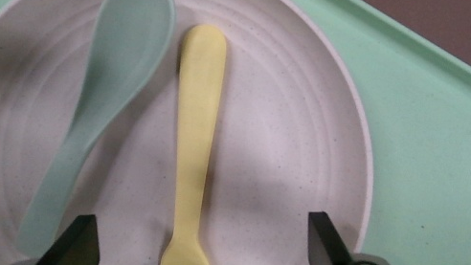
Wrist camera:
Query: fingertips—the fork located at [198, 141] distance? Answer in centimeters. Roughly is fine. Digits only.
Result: 4
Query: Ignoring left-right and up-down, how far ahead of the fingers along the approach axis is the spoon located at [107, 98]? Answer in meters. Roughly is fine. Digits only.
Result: 0.02
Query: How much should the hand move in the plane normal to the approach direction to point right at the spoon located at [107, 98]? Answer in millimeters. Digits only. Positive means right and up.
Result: [-46, 56]
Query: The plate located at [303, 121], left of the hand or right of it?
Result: right
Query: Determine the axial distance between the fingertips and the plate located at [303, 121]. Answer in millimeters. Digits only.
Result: 26
